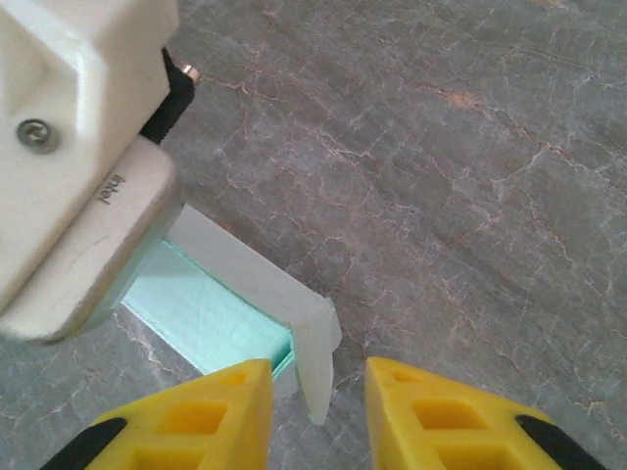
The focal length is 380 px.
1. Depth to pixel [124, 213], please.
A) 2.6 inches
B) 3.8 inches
A
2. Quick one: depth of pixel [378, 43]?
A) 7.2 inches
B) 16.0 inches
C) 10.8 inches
C
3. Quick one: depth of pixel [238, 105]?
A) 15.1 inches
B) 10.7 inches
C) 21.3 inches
B
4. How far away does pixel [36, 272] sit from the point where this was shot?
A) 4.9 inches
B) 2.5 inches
B
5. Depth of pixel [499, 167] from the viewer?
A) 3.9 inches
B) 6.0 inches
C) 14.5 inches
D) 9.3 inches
D
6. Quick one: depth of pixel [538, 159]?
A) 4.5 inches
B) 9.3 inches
B
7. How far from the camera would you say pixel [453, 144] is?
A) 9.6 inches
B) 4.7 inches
A
